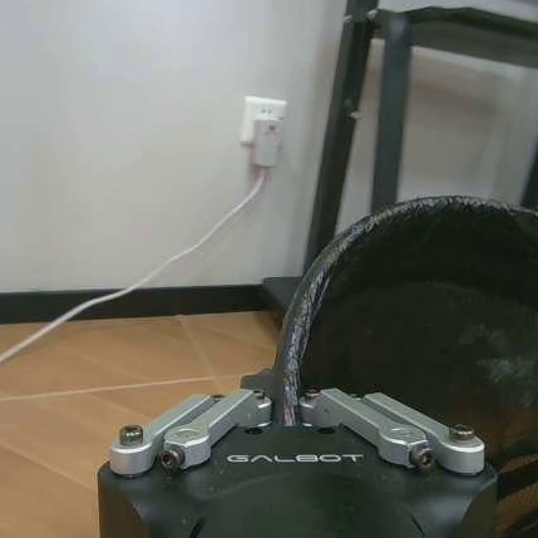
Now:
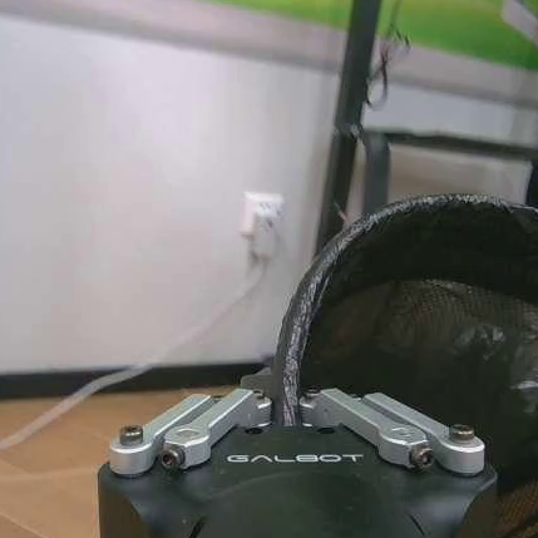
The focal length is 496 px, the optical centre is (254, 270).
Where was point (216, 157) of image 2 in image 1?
[212, 50]
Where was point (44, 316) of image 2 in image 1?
[22, 230]
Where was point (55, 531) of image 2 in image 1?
[43, 452]
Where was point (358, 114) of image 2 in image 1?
out of view
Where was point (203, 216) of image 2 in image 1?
[198, 119]
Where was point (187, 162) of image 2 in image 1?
[179, 55]
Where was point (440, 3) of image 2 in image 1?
out of view
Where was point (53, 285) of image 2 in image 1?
[30, 194]
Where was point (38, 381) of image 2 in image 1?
[18, 303]
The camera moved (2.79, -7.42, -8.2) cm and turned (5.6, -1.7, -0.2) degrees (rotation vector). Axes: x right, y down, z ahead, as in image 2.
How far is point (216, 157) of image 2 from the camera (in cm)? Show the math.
In image 1: (212, 50)
Lens distortion: small
Corrected for the turn = (212, 50) rotated by (-5.6, 1.7, 0.2) degrees = (229, 106)
Parallax in y = 106 − 157 = -51 px
Pixels from centre = 106 − 270 = -164 px
Depth = (focal length × move down − pixels from centre × move ahead) ÷ parallax = (496 × (-7.42) − (-164) × (-8.2)) ÷ (-51) = (-3680.32 − 1344.8) ÷ (-51) = -5025.12 ÷ (-51) = 98.5 cm
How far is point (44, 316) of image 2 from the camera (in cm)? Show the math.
In image 1: (22, 230)
Lens distortion: small
Corrected for the turn = (22, 230) rotated by (-5.6, 1.7, 0.2) degrees = (40, 278)
Parallax in y = 278 − 316 = -38 px
Pixels from centre = 278 − 270 = 8 px
Depth = (focal length × move down − pixels from centre × move ahead) ÷ parallax = (496 × (-7.42) − 8 × (-8.2)) ÷ (-38) = (-3680.32 − (-65.6)) ÷ (-38) = -3614.72 ÷ (-38) = 95.1 cm
